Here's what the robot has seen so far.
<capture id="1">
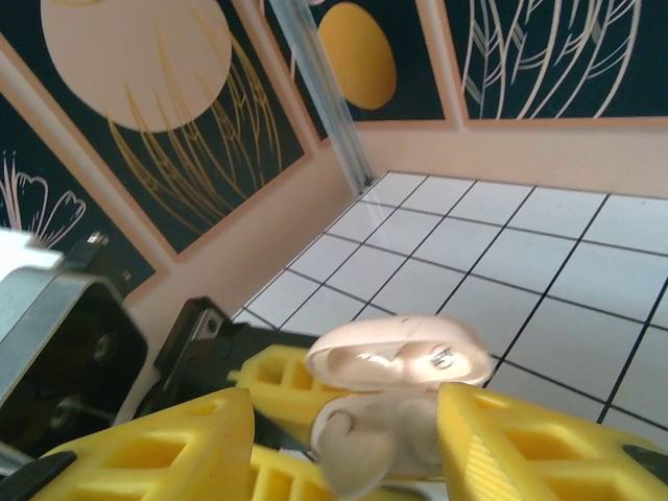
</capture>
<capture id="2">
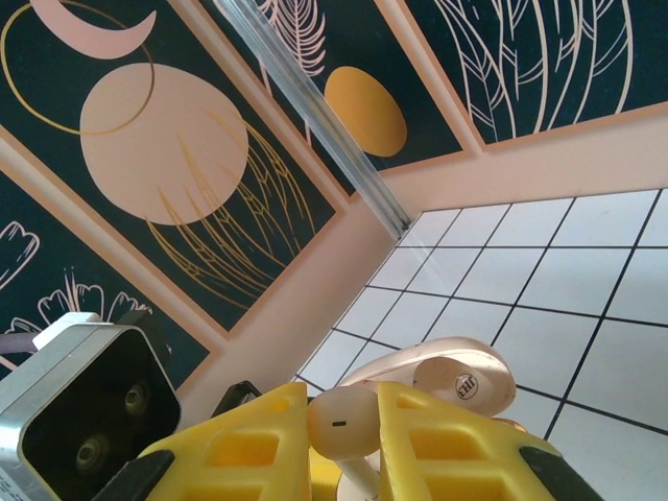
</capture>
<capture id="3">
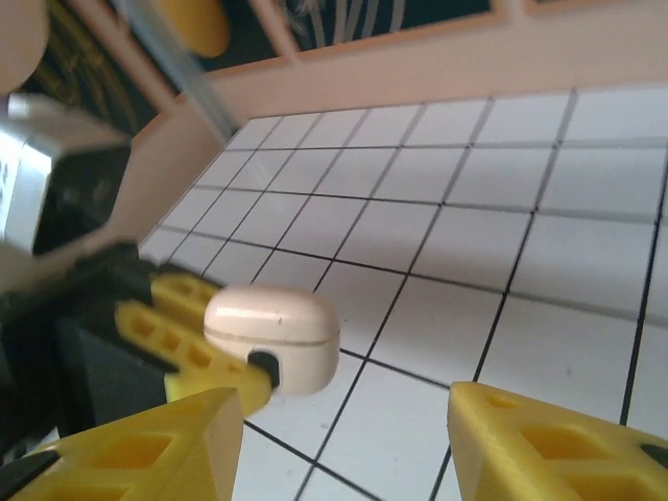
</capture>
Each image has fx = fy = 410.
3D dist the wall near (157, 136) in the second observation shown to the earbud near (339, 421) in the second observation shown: 0.660 metres
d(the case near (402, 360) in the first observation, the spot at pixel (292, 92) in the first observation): 0.721 metres
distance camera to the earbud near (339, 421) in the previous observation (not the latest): 0.086 metres
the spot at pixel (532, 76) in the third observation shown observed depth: 0.508 metres
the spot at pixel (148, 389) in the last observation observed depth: 0.140 metres
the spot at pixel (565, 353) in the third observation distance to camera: 0.317 metres
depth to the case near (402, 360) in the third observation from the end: 0.118 metres
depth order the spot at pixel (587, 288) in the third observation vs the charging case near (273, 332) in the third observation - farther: the spot at pixel (587, 288) in the third observation
